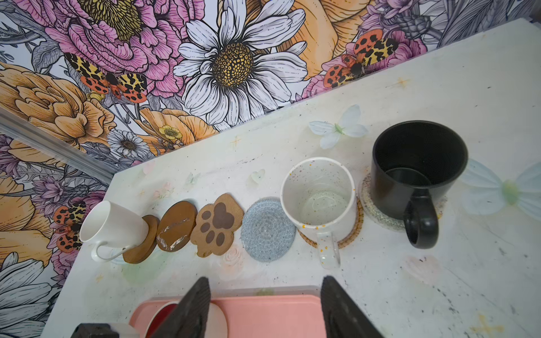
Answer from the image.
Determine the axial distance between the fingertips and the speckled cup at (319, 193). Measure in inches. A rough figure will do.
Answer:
The speckled cup at (319, 193): 8 in.
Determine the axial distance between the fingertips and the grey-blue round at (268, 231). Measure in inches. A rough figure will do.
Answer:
The grey-blue round at (268, 231): 8 in.
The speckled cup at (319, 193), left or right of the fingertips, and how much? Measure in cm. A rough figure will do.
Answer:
Roughly 9 cm right for the speckled cup at (319, 193).
